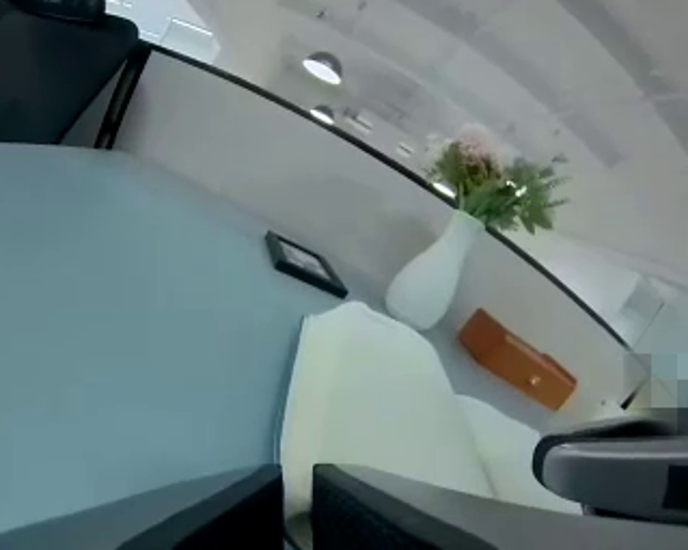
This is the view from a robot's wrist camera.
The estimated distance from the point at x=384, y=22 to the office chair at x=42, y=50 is 474.5 cm.
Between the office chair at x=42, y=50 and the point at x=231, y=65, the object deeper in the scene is the point at x=231, y=65.
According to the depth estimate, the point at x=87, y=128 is 57.3 cm from the camera.
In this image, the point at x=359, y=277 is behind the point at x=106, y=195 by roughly 33.4 cm.
